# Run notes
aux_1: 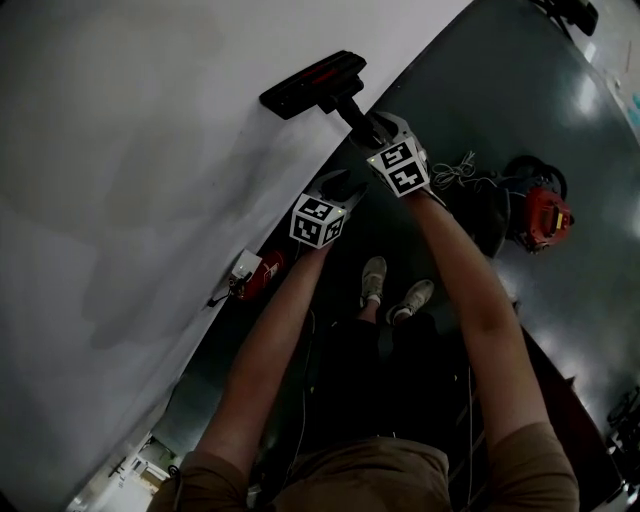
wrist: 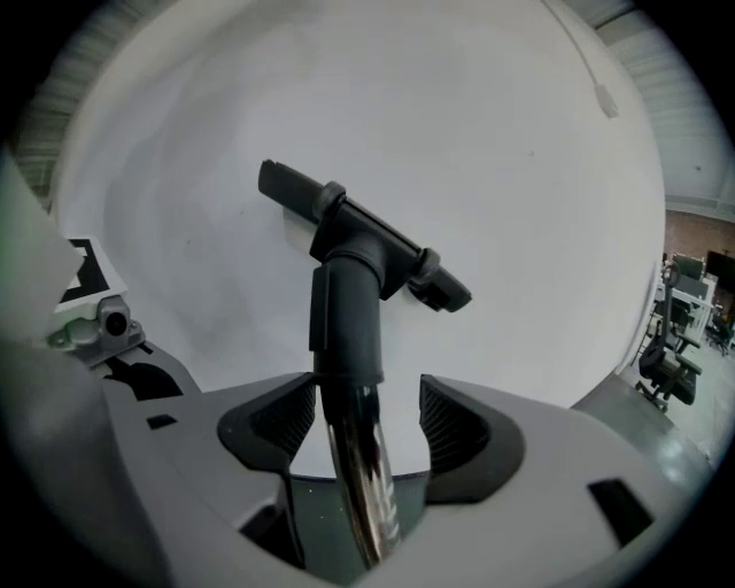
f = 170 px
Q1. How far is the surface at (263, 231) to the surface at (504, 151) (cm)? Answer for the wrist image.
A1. 40.3

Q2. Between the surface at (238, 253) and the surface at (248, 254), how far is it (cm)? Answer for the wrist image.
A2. 1.5

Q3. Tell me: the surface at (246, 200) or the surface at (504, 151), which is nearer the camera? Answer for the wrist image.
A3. surface at (246, 200)

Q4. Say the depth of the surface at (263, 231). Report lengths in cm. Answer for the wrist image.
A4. 18.6

